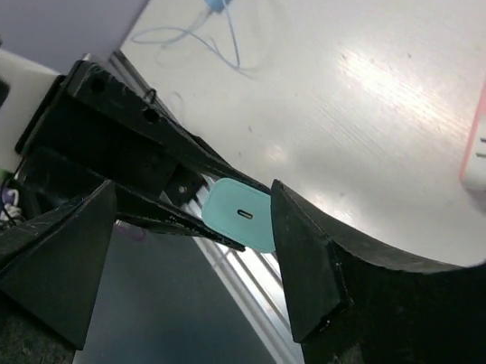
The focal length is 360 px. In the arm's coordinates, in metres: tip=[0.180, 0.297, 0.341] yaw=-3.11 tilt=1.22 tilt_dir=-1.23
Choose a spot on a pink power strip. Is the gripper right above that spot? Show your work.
Pink power strip: at (472, 172)
Spot straight below the gripper: (242, 195)
Error right in the image: about 0.087 m
Error up in the image: about 0.030 m
Image right, in the arm's axes = (cos(yaw), sin(yaw)) = (cos(-3.11), sin(-3.11)) = (-1.000, -0.032)
Image up, in the arm's axes = (-sin(yaw), cos(yaw)) = (0.032, -1.000)
Move = error right * image right + error up * image up = 0.087 * (-1.000, -0.032) + 0.030 * (0.032, -1.000) = (-0.086, -0.033) m
New position = tip + move = (0.180, 0.297) + (-0.086, -0.033) = (0.094, 0.264) m
Distance to move = sqrt((-0.086)^2 + (-0.033)^2) = 0.092 m
Lined up (within 0.02 m)? 0.092 >= 0.02, so no
